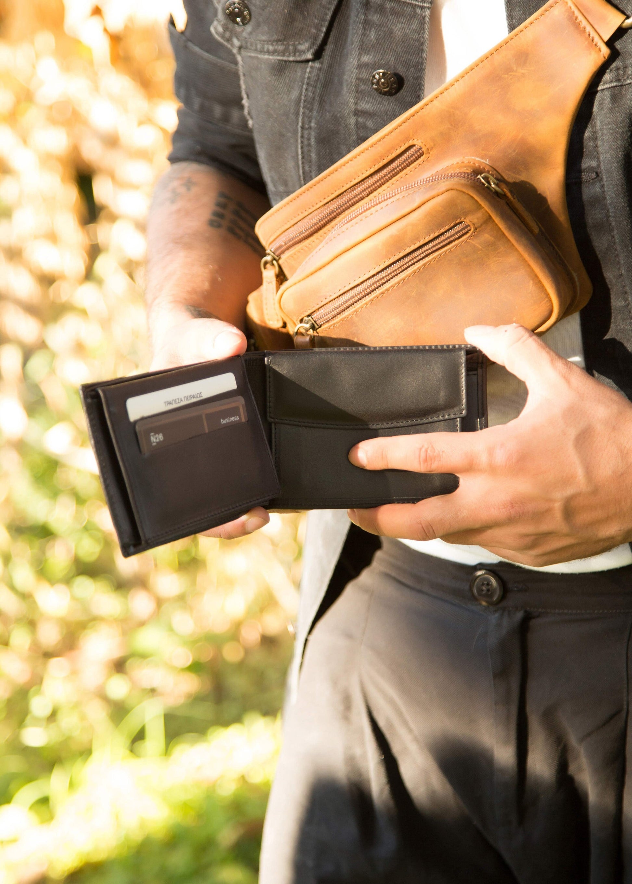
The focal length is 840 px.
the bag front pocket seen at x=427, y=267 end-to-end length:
0.171 metres
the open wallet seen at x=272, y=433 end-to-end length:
0.234 metres
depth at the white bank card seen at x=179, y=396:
0.477 metres
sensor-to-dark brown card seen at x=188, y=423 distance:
0.481 metres
